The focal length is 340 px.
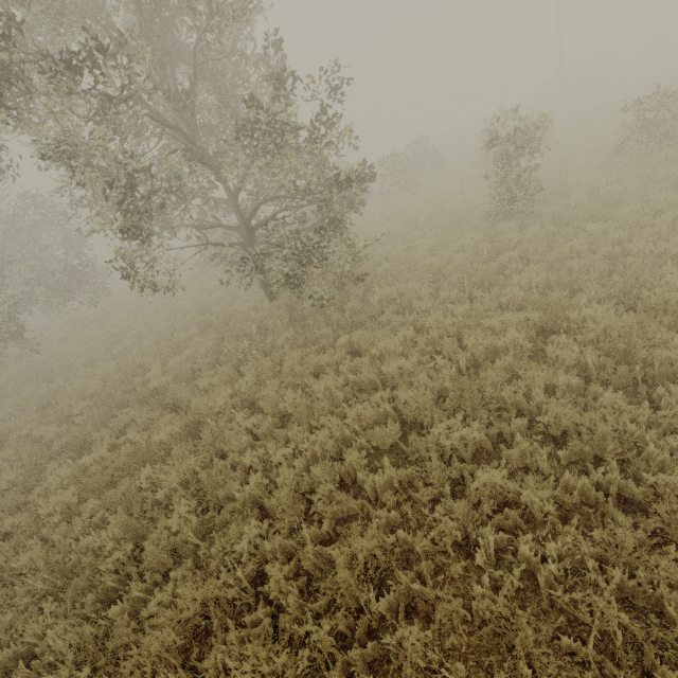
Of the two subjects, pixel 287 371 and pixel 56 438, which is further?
pixel 56 438

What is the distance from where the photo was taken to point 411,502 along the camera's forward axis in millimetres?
4355

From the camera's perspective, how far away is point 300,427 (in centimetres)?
588

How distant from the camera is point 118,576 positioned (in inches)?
182

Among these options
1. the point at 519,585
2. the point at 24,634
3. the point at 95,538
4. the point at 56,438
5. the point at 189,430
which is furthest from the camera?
the point at 56,438

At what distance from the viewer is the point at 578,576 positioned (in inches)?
125

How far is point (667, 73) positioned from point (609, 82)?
7679 millimetres

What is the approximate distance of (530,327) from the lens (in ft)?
20.4

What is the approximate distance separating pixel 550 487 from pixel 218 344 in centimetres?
846

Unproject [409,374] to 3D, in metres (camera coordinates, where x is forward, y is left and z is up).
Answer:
(6.60, -1.37, -0.69)

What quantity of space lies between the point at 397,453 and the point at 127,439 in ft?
20.8

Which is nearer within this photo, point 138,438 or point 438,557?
point 438,557

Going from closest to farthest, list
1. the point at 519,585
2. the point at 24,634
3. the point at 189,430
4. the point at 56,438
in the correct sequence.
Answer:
the point at 519,585 < the point at 24,634 < the point at 189,430 < the point at 56,438

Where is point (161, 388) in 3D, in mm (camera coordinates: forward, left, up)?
(9125, 4776, -1326)

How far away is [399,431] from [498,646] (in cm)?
270

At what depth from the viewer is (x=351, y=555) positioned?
11.9 feet

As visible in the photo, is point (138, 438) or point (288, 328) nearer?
point (138, 438)

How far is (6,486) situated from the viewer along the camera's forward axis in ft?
24.2

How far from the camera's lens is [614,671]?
254 cm

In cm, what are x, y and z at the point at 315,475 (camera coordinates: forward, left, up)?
(460, 32, -185)

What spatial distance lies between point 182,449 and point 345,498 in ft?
12.0

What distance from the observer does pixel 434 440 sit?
4.65 metres

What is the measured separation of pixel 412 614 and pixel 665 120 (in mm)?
16217
